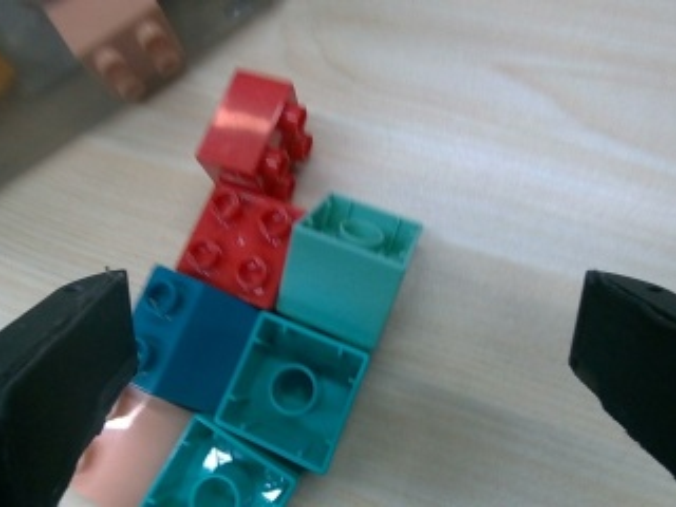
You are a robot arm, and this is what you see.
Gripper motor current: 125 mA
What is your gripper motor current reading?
My gripper motor current reads 125 mA.
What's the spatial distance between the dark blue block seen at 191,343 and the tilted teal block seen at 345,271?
~1.8 inches
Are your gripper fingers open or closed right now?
My gripper fingers are open, with a wide gap between them.
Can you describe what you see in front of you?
I see a cluster of plastic toy building blocks in red, teal, blue and a pinkish tan, resting on a pale surface with a wood-like grain. Another tan block sits in the blurry upper left corner, and my two black gripper fingers show at the left and right edges.
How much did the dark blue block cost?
I can't tell what the blue block cost from a photo.
